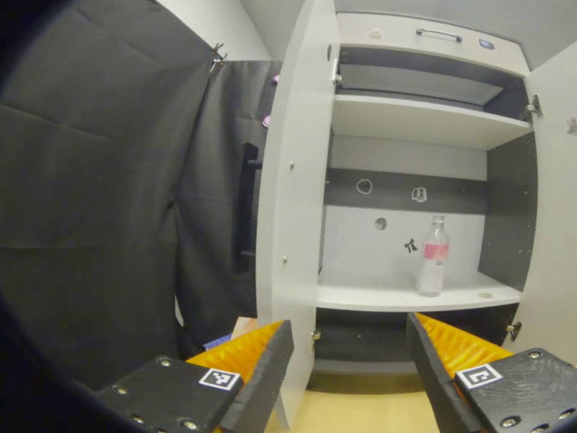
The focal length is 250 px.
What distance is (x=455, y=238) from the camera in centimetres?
64.0

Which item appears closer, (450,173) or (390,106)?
(390,106)

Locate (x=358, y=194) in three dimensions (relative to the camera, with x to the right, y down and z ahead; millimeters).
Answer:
(205, -72, 705)

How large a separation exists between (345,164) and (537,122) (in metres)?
0.559

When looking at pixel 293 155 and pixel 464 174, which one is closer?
pixel 293 155

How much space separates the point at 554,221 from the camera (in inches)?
10.75

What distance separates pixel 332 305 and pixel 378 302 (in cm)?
9.2

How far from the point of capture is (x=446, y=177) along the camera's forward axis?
637mm

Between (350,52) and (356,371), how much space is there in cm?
86.2

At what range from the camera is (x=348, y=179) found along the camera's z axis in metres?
0.710

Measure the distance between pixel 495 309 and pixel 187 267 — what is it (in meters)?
1.088

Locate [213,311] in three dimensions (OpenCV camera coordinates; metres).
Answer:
(-0.341, 0.460, 0.971)

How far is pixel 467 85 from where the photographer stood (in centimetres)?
47.7

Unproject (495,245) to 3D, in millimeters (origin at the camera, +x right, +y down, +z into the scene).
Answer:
(575, 111, 519)

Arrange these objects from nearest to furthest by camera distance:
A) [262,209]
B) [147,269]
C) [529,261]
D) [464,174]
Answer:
[262,209] → [529,261] → [464,174] → [147,269]

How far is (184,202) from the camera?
97.9 centimetres

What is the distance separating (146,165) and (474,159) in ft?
3.866

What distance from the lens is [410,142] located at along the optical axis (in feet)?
2.164

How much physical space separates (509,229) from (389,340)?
478 millimetres

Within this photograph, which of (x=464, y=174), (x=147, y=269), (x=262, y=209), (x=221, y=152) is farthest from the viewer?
(x=221, y=152)

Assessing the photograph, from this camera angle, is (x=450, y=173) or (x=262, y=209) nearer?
(x=262, y=209)

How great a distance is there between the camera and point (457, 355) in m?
0.084

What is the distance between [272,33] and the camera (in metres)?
1.865
